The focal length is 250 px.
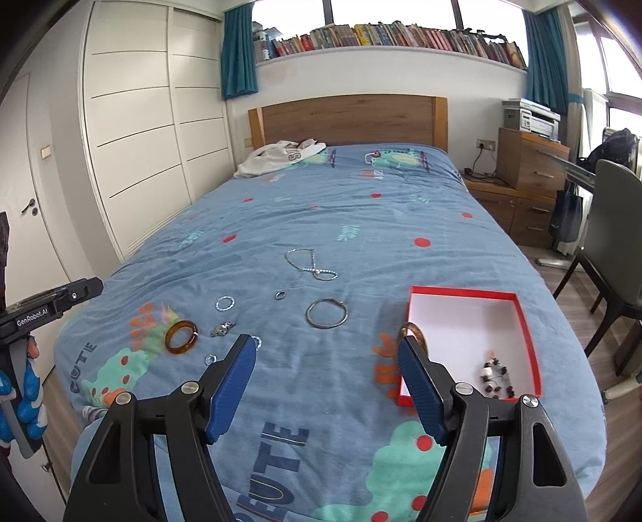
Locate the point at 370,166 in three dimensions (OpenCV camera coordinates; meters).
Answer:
(0.251, -0.616, 1.306)

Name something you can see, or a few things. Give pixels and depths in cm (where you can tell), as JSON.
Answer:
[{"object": "silver chain necklace", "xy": [311, 265]}, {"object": "tiny ring", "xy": [211, 359]}, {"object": "red box", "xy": [522, 317], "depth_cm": 30.5}, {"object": "bead bracelet", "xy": [496, 376]}, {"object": "grey chair", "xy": [618, 241]}, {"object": "silver brooch", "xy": [223, 328], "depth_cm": 42.1}]

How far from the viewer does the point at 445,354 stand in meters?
0.33

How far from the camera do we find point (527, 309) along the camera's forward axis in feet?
1.18

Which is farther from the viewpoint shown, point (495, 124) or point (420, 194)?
point (495, 124)

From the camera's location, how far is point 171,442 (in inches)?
1.87

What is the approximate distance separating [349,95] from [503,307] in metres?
1.77

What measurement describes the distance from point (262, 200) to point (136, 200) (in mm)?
824

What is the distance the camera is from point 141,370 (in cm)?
33.9

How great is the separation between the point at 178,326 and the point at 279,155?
1350 millimetres

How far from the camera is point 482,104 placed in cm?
125.8

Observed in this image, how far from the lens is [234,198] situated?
3.507 feet

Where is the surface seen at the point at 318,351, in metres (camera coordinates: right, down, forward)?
(-0.012, 0.116, 0.357)

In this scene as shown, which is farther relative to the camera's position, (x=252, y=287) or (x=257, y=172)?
(x=257, y=172)

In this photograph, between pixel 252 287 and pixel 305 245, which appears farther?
pixel 305 245

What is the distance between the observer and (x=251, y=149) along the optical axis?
6.317 feet

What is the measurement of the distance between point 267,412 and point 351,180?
104.7cm

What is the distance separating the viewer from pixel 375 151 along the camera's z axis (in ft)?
4.47
